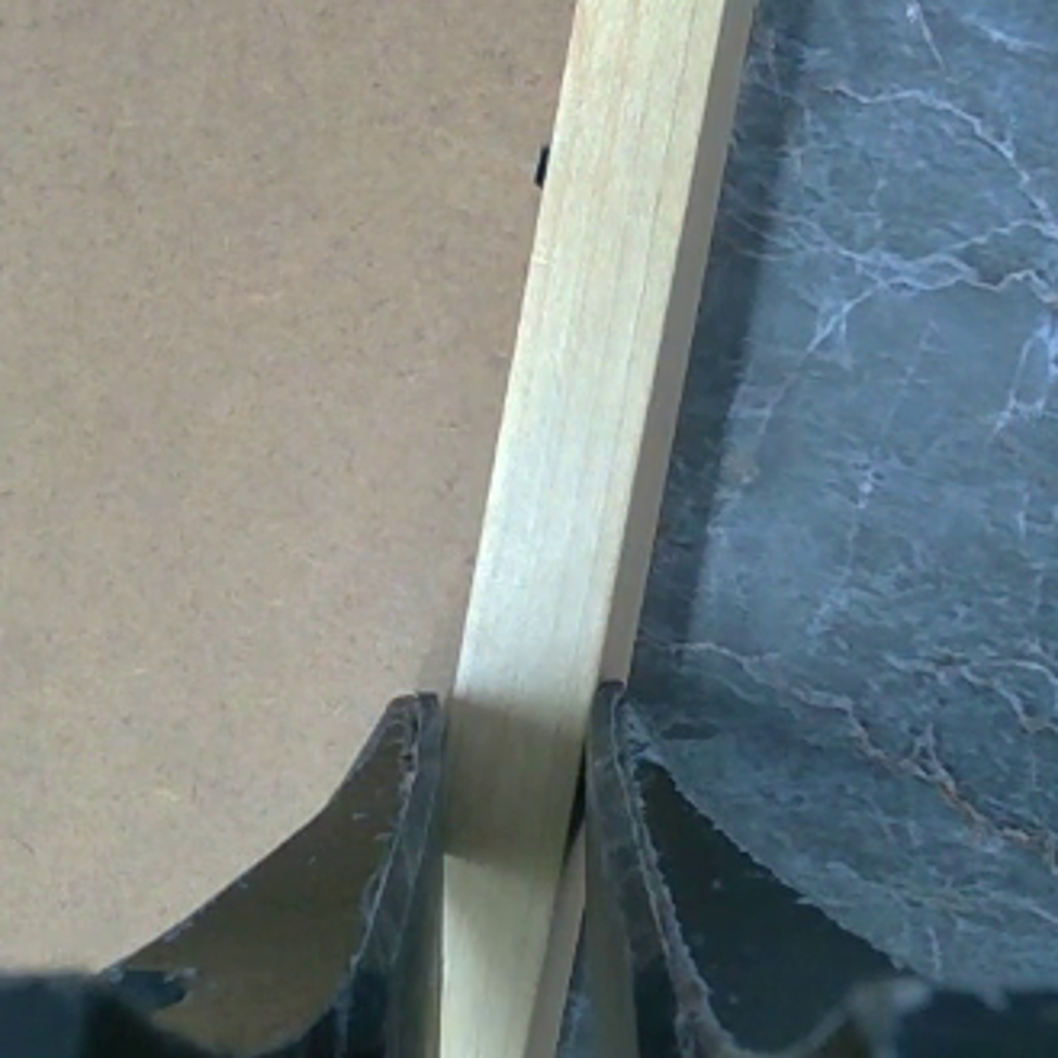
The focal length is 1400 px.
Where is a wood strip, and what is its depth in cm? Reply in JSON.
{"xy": [577, 358], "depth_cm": 14.3}
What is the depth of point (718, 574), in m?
0.152
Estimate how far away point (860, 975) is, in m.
0.076
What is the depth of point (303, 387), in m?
0.159
